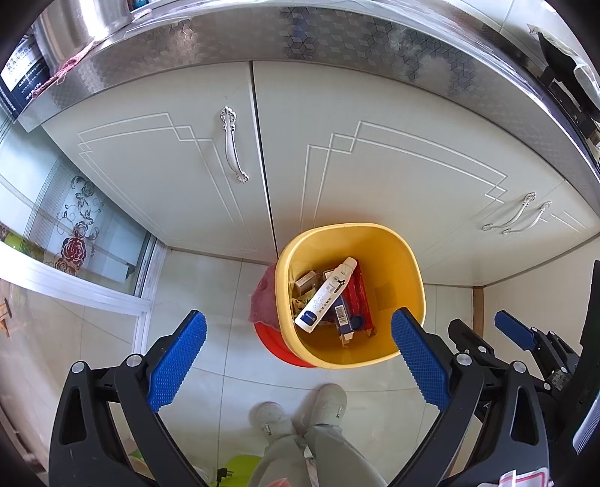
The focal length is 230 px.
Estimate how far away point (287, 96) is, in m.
0.182
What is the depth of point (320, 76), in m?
0.155
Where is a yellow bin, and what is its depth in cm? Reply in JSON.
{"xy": [405, 262], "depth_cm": 34.8}
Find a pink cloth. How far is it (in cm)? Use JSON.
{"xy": [262, 299], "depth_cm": 52.5}
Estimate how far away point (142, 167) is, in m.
0.305
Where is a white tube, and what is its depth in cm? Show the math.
Position in the image: (326, 295)
Edge pixels: (301, 328), (353, 258)
Apparent size = sqrt((353 - 301)**2 + (328 - 258)**2) = 87 px
Physical size ~ 16.6 cm
Depth = focal length * physical size / apparent size = 230 * 16.6 / 87 = 43.9 cm
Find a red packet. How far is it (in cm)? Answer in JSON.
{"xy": [360, 292], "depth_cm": 44.1}
